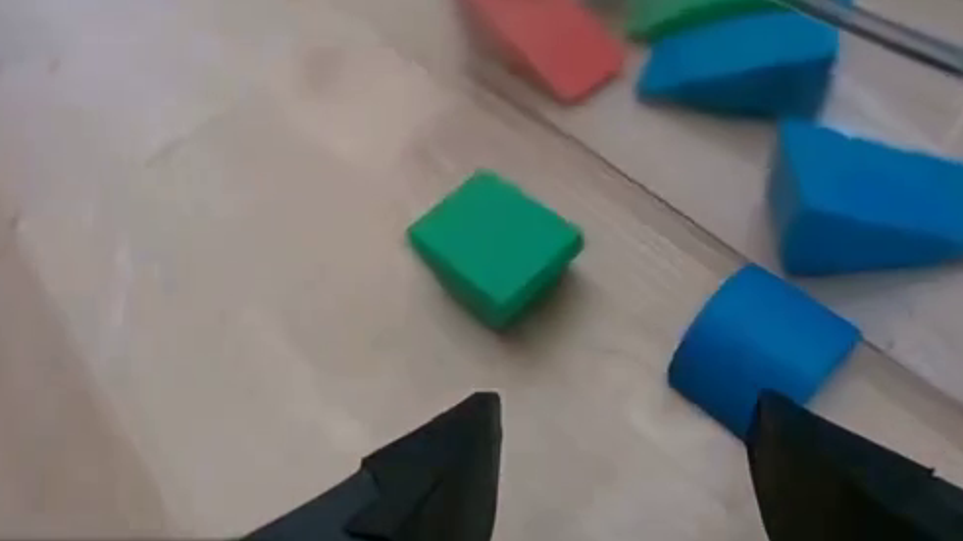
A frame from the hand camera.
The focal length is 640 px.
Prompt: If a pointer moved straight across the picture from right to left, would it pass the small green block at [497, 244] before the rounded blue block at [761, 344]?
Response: no

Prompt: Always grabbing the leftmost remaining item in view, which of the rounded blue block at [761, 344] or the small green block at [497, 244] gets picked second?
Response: the rounded blue block

